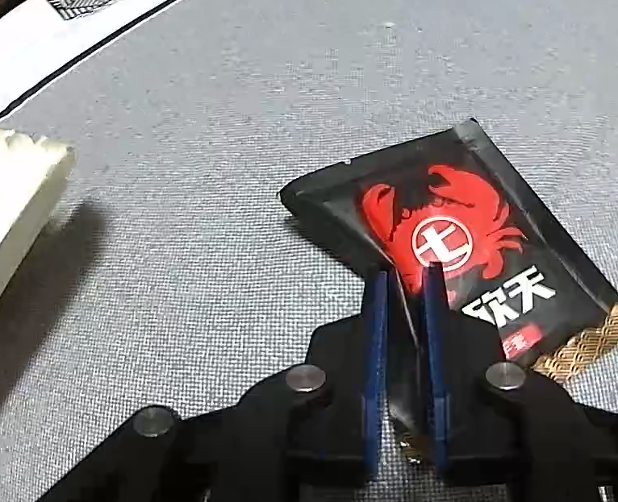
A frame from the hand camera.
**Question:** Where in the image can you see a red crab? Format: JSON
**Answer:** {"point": [452, 217]}

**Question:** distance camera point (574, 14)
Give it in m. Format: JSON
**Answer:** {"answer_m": 0.182}

